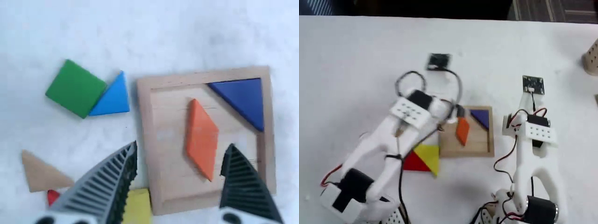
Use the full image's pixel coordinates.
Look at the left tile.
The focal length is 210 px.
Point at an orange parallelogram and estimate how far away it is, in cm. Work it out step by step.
Position in the image: (202, 138)
Opposite edges: (185, 138), (217, 141)
Size in pixels = sqrt((217 - 185)^2 + (141 - 138)^2) = 32 px
True size: about 3.0 cm
Distance from the camera = focal length * true size / size in pixels = 210 * 3.0 / 32 = 19.7 cm
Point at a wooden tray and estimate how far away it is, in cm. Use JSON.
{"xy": [143, 116], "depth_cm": 18.4}
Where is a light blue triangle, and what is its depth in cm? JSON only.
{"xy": [112, 98], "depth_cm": 17.2}
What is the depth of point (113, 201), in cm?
8.4
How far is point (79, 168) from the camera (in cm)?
18.1
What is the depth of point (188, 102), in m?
0.189
